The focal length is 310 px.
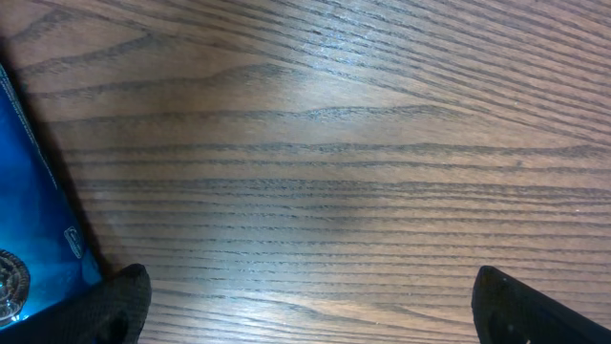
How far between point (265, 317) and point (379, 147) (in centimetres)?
11.7

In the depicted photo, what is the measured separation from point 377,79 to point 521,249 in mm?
142

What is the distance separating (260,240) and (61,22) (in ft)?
0.415

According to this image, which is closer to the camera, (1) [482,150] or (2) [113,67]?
(2) [113,67]

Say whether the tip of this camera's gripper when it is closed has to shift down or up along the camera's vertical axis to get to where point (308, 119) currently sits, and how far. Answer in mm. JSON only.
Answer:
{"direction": "up", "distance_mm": 59}

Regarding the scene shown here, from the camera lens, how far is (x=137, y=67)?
0.130 metres

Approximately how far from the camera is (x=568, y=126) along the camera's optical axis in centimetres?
16.6

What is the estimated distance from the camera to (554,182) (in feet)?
0.578

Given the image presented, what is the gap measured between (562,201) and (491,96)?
0.084 m

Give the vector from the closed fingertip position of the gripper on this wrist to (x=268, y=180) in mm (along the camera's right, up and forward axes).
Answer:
(-18, 30, 58)

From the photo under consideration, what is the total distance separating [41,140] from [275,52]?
109mm

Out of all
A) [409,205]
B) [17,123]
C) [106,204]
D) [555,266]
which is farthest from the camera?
[555,266]

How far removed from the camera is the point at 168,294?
16.7 centimetres

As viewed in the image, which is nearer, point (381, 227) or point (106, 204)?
point (106, 204)

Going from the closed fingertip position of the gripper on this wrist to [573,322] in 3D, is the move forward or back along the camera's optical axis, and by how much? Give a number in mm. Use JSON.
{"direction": "back", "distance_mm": 33}

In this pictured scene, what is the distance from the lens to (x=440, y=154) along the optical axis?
161 millimetres

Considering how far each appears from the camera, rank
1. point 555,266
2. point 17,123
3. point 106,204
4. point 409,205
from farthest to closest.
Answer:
point 555,266 > point 409,205 > point 106,204 > point 17,123

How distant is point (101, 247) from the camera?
15.3 centimetres

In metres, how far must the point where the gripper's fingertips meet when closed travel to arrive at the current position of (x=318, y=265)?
0.080

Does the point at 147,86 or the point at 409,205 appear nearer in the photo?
the point at 147,86

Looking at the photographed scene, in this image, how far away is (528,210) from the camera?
0.180m

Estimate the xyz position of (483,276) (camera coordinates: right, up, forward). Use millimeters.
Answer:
(49, -29, 85)

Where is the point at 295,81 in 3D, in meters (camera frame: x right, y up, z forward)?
(-0.005, 0.041, 0.140)

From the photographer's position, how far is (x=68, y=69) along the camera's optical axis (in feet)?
0.416

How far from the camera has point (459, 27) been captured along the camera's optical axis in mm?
142

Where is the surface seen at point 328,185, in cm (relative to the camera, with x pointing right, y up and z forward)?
(1.1, -0.7, 15.9)

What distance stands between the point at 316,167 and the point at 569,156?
143mm
